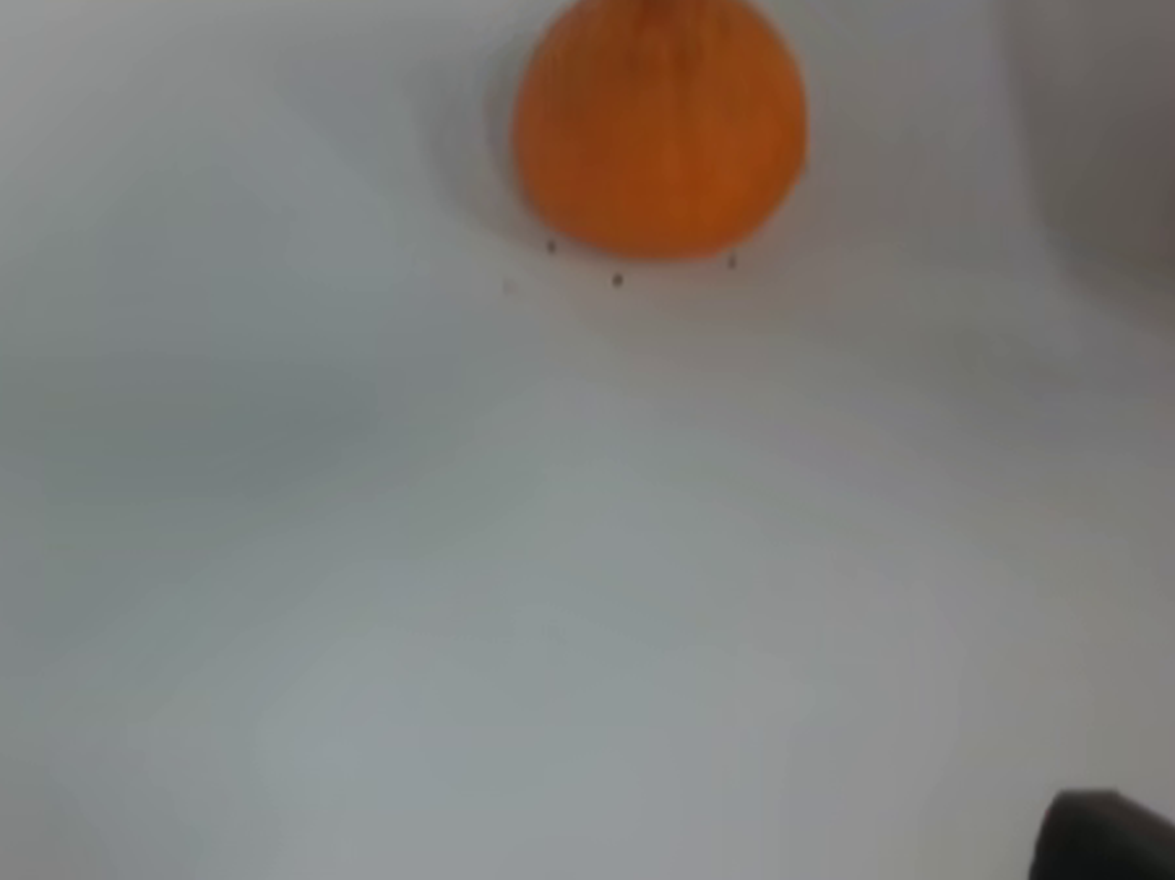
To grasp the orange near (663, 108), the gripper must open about 81 mm.
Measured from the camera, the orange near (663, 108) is 414 mm away.
